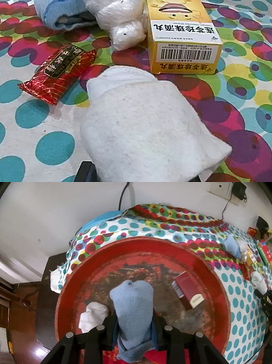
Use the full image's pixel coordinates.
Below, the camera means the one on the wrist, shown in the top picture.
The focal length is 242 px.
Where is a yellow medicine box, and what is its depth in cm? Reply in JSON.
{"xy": [181, 33], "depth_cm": 16.3}
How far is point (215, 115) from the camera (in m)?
0.157
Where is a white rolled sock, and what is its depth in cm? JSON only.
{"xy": [147, 135], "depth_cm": 9.4}
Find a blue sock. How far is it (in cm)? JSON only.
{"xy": [61, 6], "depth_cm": 18.6}
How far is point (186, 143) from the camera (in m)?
0.095
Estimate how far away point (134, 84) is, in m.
0.105
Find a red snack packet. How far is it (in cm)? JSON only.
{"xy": [57, 72], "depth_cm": 15.5}
